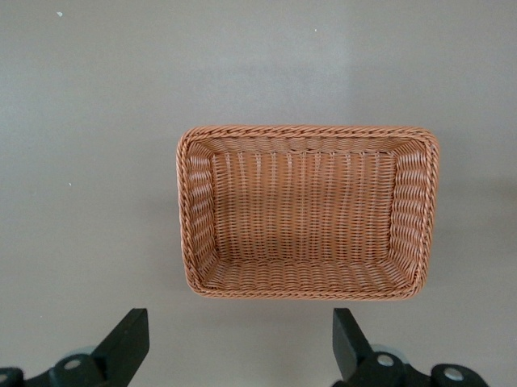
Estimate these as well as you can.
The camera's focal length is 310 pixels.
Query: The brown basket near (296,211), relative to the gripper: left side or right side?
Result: From what I can see, right.
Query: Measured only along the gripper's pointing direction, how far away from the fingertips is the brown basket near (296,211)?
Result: About 12.5 inches along the axis.
